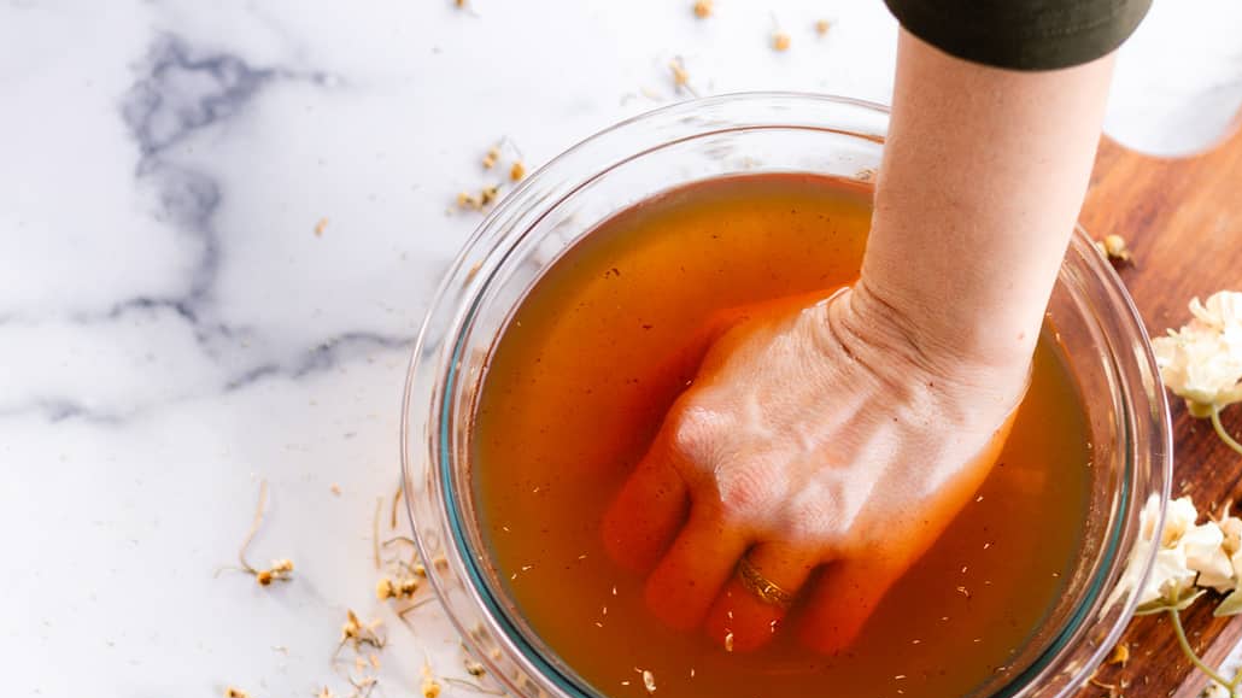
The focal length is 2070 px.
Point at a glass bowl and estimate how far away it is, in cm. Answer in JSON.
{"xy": [622, 187], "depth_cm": 70.4}
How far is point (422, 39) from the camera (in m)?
0.75
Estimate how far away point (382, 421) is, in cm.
72.8
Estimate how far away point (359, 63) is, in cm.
74.9
